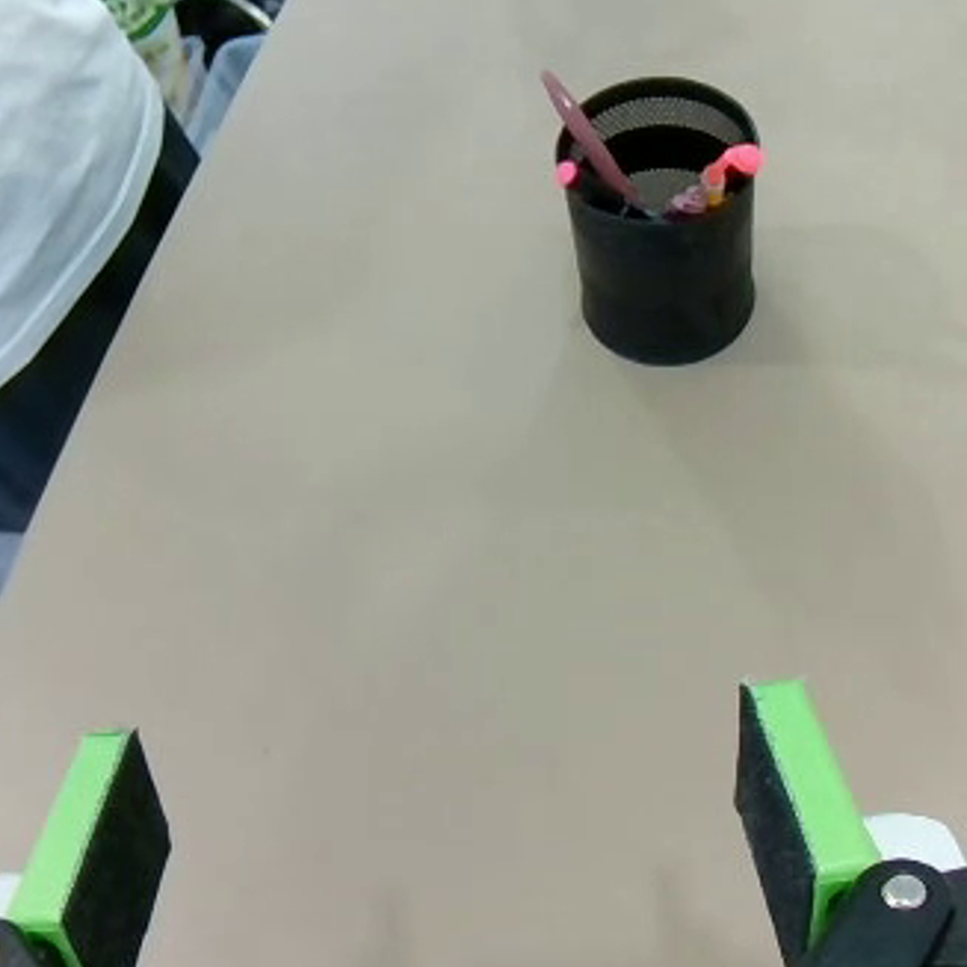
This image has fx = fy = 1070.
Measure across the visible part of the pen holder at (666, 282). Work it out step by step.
Physical span ≈ 12.6 cm
Edges: (655, 362), (665, 79)
Apparent span = sqrt((665 - 655)^2 + (362 - 79)^2) = 283 px
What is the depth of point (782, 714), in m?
0.127
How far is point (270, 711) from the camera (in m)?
0.441
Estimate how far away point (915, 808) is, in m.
0.362
